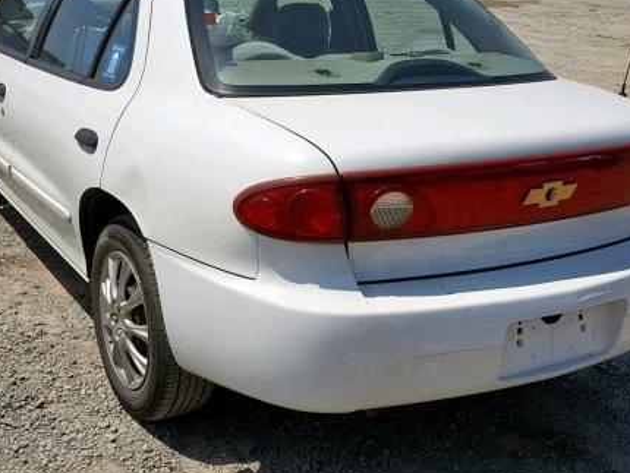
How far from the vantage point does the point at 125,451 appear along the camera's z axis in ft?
9.77

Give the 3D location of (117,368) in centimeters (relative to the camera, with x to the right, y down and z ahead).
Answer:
(-69, 46, 318)

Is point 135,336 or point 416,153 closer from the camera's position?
point 416,153

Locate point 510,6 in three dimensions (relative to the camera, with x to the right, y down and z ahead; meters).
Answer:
(3.34, -3.93, 15.45)

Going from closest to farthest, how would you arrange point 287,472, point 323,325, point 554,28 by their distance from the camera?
1. point 323,325
2. point 287,472
3. point 554,28

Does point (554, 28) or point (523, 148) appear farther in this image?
point (554, 28)

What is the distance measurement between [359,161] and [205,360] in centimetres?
74

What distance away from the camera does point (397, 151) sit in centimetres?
244

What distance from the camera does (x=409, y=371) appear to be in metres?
2.47

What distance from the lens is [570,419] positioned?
3.30m

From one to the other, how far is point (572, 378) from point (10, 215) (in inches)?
123

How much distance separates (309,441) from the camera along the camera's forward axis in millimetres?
3093

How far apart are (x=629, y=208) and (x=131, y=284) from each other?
163 cm

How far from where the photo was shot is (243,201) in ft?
7.95

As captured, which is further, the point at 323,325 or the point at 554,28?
the point at 554,28

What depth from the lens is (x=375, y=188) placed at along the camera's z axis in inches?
95.0

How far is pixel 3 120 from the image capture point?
3.97 metres

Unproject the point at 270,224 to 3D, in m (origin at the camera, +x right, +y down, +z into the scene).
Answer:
(-0.12, -0.03, 2.40)

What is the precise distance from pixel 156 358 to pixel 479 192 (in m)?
1.12

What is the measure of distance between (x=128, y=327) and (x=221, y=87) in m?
0.88

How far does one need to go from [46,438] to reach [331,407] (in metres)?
1.10

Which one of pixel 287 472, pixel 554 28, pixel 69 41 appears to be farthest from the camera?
pixel 554 28

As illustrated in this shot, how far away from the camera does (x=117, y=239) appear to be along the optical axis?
2.96 m
